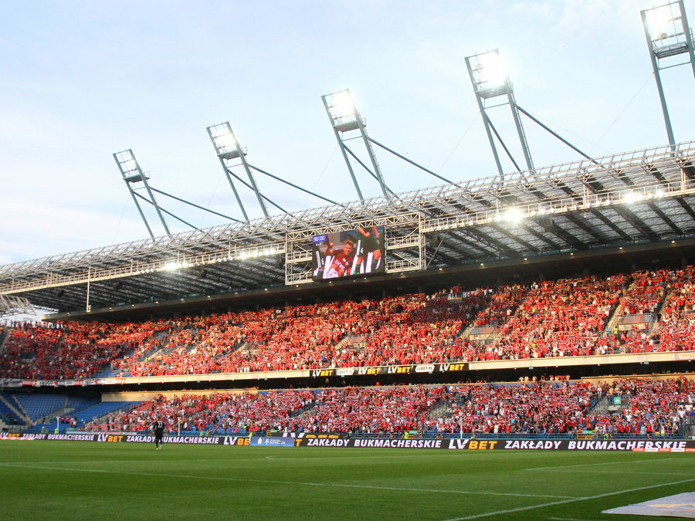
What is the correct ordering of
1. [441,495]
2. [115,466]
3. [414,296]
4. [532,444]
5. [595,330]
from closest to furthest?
[441,495], [115,466], [532,444], [595,330], [414,296]

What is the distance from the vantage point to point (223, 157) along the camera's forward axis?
56.6 meters

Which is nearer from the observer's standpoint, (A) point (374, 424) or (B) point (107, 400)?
(A) point (374, 424)

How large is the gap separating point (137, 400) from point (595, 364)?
38689mm

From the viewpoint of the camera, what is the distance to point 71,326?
239 feet

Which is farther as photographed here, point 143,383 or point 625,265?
point 143,383

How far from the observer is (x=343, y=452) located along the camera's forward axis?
31723mm

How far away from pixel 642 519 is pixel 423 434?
3374 cm

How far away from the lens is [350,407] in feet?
161

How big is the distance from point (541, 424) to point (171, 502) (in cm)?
3186

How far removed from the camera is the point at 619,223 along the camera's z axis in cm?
4623

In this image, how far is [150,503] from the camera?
429 inches

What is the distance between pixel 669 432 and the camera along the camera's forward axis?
3616 centimetres

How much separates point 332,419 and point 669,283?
73.5 feet

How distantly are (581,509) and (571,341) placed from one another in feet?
116

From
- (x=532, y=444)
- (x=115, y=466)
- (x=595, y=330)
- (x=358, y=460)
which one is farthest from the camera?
(x=595, y=330)

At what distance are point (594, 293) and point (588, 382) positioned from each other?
6696mm

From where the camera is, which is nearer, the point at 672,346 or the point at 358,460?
the point at 358,460

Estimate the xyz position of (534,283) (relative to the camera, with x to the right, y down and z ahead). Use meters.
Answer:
(13.05, 1.62, 53.47)

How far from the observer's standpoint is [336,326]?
57171 millimetres

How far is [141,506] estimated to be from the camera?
10.5 meters

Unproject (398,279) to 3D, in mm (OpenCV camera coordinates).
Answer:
(3856, 1478, 58213)

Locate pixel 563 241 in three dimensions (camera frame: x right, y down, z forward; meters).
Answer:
(14.08, -1.26, 50.13)
